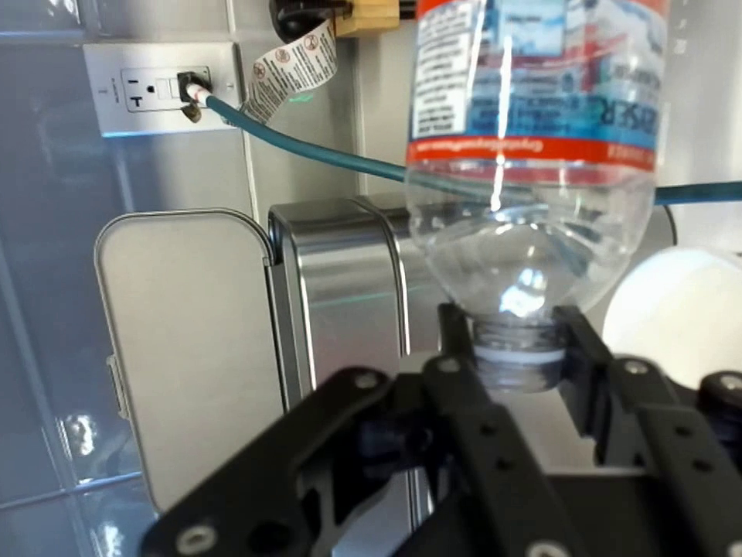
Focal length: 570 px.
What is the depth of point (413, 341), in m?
0.276
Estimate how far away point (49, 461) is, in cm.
52.4
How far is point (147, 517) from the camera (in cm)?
58.0
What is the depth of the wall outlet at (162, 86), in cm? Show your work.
Physical size ≈ 6.7 cm
Endpoints: (160, 43), (166, 132)
Apparent size = √((166 - 160)² + (132 - 43)²) = 89 px
Distance from the camera = focal length · physical size / apparent size = 570 · 6.7 / 89 = 42.9 cm
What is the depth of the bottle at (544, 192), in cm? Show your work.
Physical size ≈ 6.4 cm
Endpoints: (406, 182), (653, 200)
Apparent size = √((653 - 406)² + (200 - 182)²) = 248 px
Distance from the camera = focal length · physical size / apparent size = 570 · 6.4 / 248 = 14.7 cm
